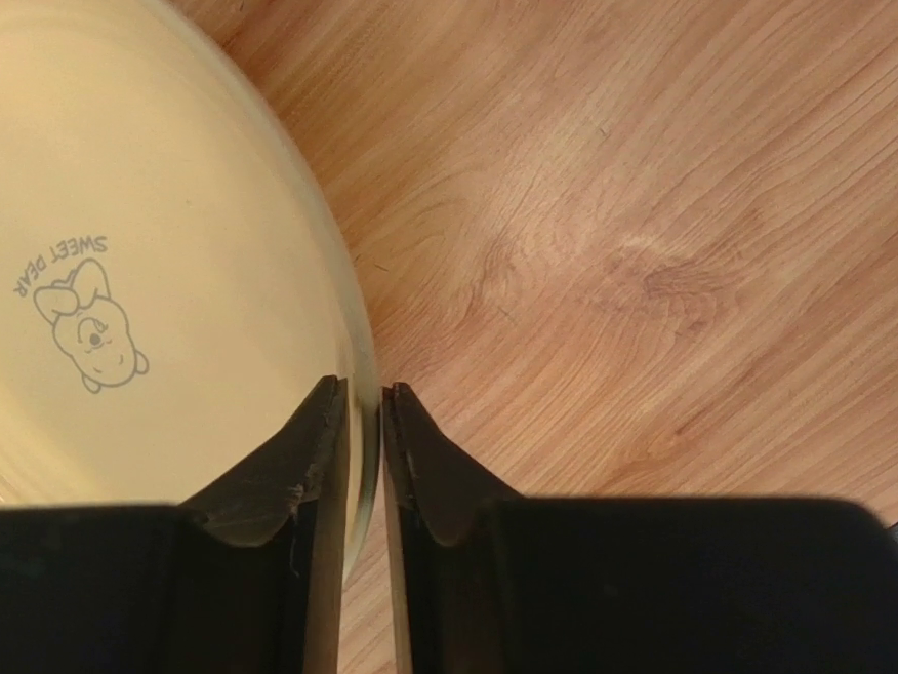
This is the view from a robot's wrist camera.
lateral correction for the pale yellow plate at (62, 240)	Left
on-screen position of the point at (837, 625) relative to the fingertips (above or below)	Below
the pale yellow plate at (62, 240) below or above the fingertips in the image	Above
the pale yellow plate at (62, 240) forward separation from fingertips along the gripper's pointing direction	2.2 inches
